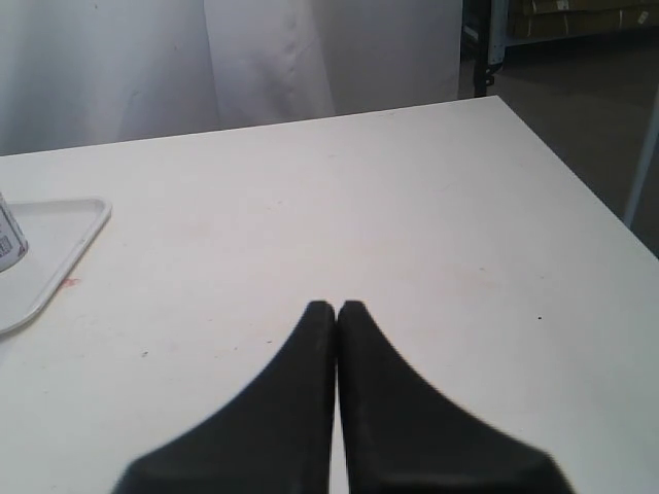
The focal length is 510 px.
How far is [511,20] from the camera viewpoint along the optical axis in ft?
8.953

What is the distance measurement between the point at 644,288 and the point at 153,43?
0.754m

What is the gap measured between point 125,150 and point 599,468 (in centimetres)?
60.6

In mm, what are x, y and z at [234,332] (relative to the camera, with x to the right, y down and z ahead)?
(-69, 80, 375)

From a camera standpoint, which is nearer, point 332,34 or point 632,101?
point 332,34

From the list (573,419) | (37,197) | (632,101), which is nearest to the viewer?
(573,419)

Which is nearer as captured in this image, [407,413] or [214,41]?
[407,413]

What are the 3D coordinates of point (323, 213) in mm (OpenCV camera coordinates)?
(-5, -12, 499)

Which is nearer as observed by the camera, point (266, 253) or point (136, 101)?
point (266, 253)

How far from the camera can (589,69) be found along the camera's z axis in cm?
270.1

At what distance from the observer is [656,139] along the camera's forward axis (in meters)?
1.129

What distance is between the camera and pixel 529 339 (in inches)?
13.66

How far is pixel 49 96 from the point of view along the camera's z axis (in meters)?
0.838

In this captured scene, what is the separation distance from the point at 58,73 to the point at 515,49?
106.94 inches

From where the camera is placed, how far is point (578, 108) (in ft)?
7.603

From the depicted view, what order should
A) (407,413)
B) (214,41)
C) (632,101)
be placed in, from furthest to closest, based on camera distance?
1. (632,101)
2. (214,41)
3. (407,413)

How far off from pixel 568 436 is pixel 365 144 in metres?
0.406

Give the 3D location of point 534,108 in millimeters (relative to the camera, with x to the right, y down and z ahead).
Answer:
(953, -539, 2360)

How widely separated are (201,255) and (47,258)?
0.143 m

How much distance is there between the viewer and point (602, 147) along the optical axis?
6.540 feet

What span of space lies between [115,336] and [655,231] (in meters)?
1.583

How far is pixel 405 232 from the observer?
461mm

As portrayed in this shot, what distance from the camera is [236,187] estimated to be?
0.557m
